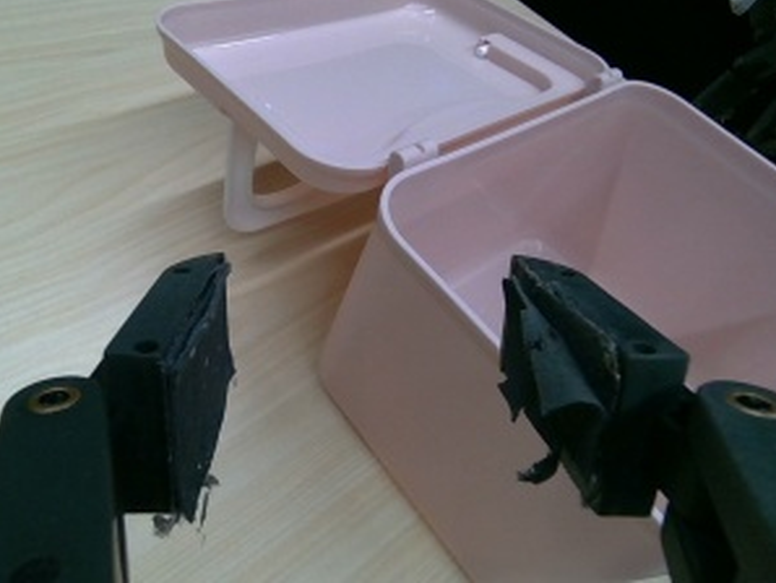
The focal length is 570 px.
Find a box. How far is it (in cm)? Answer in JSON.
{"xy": [587, 175], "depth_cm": 33.5}
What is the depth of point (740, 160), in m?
0.28
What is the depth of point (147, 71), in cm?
41.3
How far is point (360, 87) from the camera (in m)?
0.31
